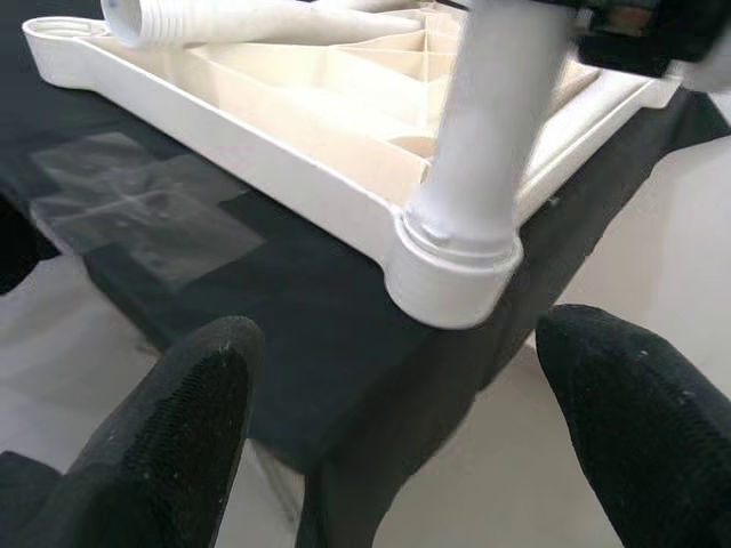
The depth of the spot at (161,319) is 199 mm.
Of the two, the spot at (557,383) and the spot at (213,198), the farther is the spot at (213,198).
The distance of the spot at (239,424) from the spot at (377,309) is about 137 mm.
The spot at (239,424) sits 84 mm from the camera.
